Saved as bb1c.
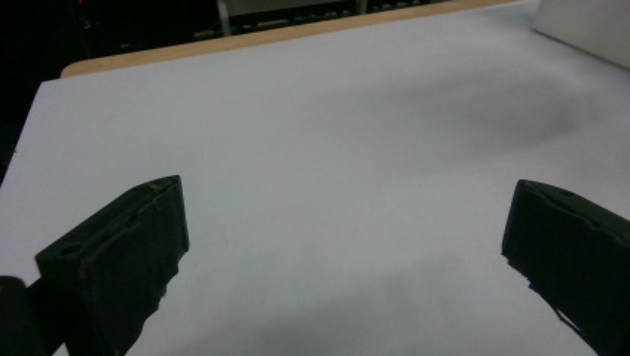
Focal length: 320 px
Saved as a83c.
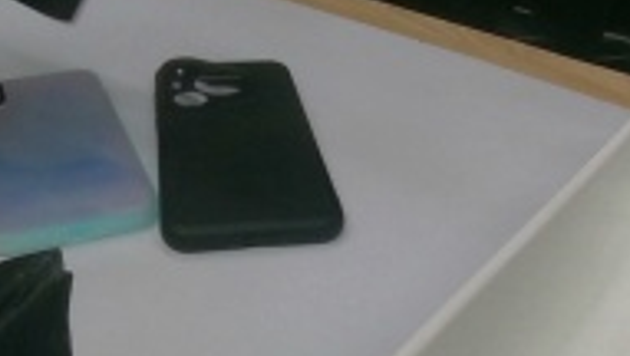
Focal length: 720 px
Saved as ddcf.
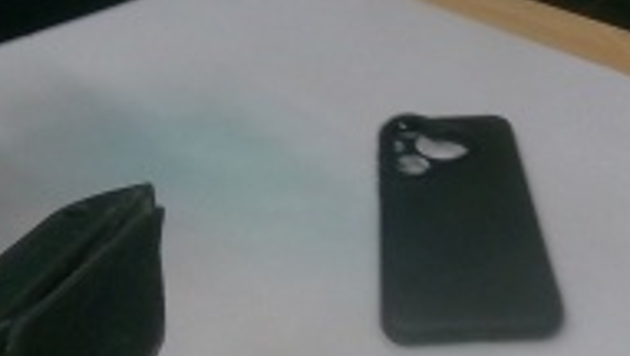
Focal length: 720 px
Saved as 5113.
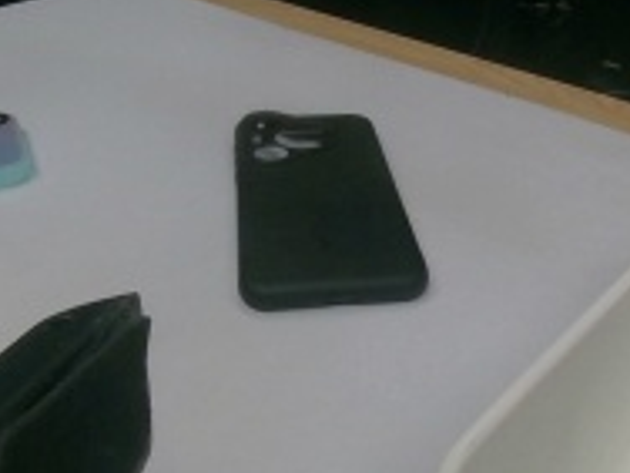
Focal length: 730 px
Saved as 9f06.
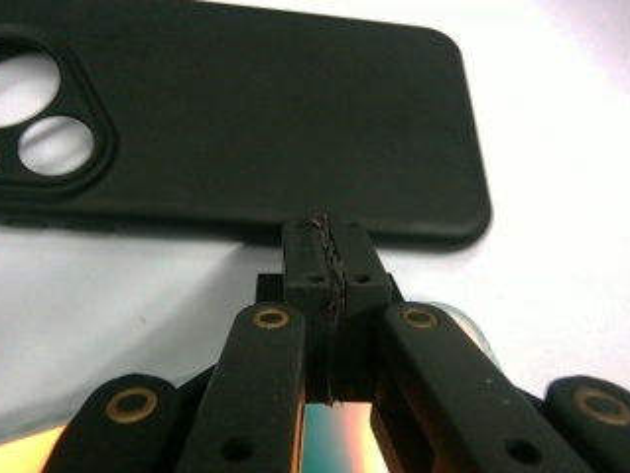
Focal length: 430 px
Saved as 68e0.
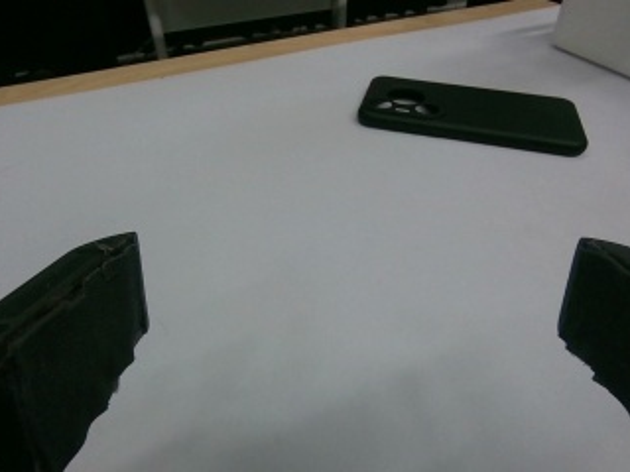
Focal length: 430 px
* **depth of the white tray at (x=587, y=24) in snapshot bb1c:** 0.36 m
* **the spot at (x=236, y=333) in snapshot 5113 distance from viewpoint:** 0.28 m
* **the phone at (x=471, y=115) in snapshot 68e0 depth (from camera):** 0.32 m
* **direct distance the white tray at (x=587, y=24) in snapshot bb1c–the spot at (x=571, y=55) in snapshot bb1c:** 0.04 m
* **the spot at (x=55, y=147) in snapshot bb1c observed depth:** 0.26 m
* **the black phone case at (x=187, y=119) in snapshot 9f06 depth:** 0.11 m
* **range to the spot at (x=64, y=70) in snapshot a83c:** 0.43 m
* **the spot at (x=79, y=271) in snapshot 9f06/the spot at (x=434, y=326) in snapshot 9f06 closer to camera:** The spot at (x=434, y=326) in snapshot 9f06
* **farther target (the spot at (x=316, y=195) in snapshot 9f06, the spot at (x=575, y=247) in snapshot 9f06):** The spot at (x=575, y=247) in snapshot 9f06
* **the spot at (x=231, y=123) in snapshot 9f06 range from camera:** 0.11 m
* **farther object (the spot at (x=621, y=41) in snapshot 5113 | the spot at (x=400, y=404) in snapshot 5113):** The spot at (x=621, y=41) in snapshot 5113
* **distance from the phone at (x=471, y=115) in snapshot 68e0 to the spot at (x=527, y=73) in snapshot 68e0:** 0.13 m
